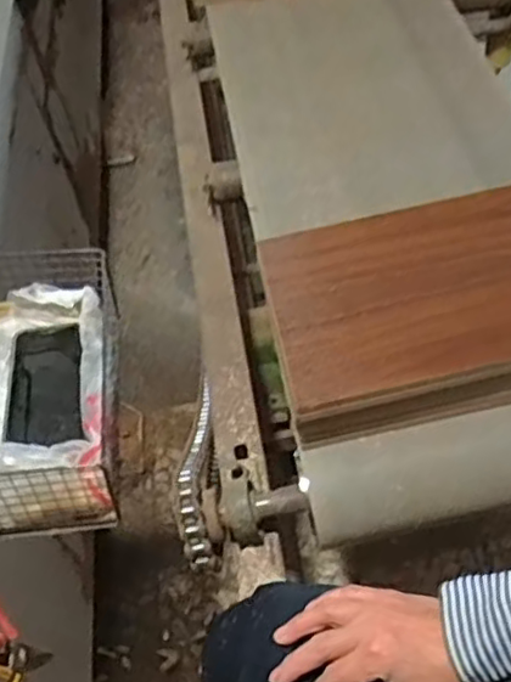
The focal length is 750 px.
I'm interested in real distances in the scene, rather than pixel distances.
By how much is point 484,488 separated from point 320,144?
0.562 meters

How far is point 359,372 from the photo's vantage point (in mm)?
698

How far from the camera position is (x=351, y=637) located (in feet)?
1.674

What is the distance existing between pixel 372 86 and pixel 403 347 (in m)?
0.597

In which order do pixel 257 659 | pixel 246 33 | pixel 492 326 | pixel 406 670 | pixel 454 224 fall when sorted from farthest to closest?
pixel 246 33 > pixel 454 224 > pixel 492 326 > pixel 257 659 > pixel 406 670

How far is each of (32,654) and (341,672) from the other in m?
0.301

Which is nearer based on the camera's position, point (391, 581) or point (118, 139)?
point (391, 581)

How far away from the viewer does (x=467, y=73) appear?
1244 millimetres

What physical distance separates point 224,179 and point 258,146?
9.4 cm

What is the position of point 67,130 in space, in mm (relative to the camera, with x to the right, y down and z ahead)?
(-439, -489, 1906)

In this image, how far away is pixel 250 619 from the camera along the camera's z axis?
0.585 m

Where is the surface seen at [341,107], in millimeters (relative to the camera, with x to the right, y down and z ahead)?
(125, -328, 1116)

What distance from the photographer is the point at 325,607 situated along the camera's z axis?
1.759ft

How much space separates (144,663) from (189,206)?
801 mm

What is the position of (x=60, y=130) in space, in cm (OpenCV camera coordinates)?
(-44.0, -47.1, 183.8)

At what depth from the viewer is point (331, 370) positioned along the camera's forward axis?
70.4 centimetres

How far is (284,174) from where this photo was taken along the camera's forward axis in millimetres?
1045

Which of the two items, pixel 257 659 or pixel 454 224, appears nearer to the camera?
pixel 257 659

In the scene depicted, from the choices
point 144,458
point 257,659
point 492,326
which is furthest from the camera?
point 144,458

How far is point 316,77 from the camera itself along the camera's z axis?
1.148 m

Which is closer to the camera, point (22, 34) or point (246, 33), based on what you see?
point (246, 33)

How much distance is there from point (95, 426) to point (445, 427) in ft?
1.086

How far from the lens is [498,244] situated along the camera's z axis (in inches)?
31.68
